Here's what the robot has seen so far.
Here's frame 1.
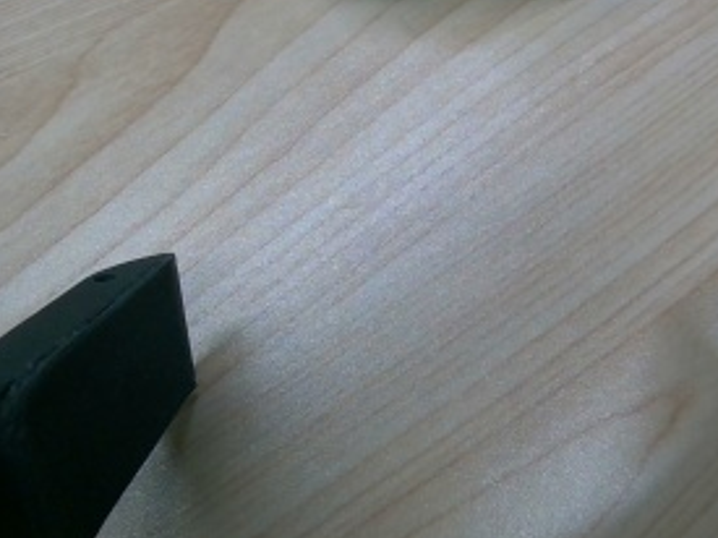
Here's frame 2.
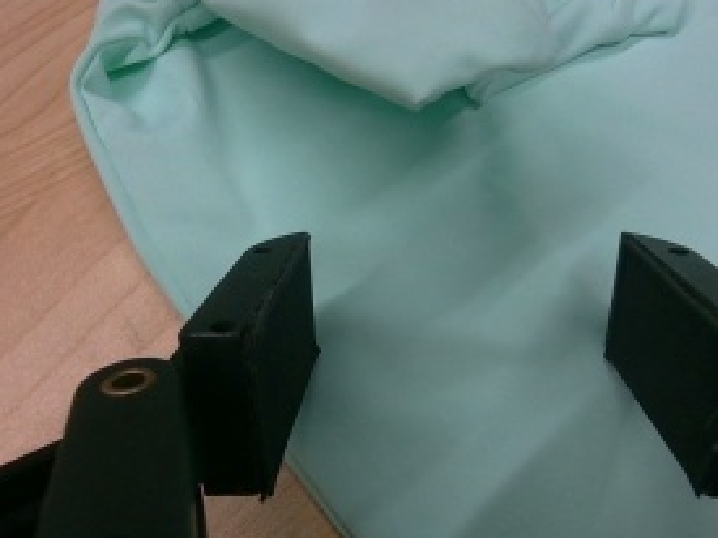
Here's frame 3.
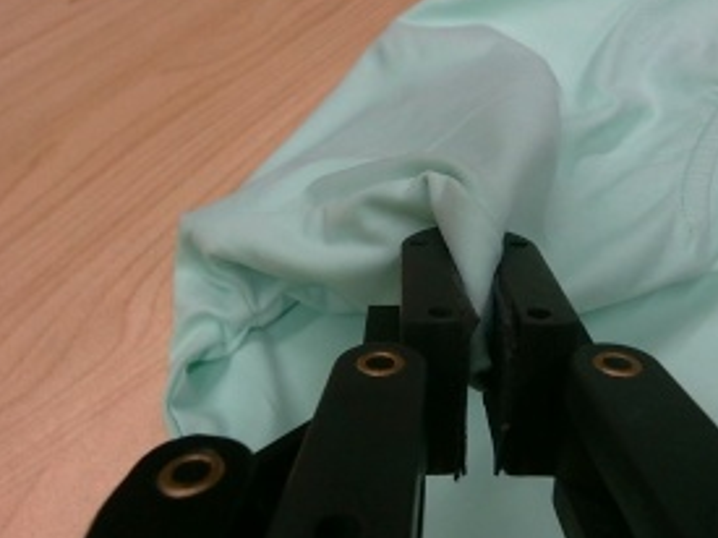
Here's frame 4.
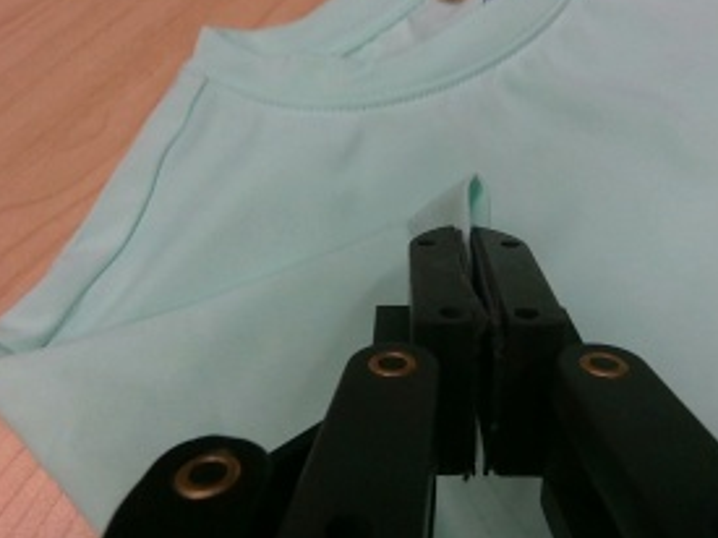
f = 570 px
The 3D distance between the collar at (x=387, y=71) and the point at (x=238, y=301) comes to 7.7 cm.
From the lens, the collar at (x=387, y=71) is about 15.4 cm away.
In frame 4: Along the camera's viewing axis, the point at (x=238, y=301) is 11.9 cm out.
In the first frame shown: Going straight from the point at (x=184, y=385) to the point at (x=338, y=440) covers 2.6 cm.
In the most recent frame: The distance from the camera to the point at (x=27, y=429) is 13.5 cm.
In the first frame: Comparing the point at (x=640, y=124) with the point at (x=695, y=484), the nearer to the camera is the point at (x=695, y=484).
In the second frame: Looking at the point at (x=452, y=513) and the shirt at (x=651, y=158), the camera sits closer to the point at (x=452, y=513).
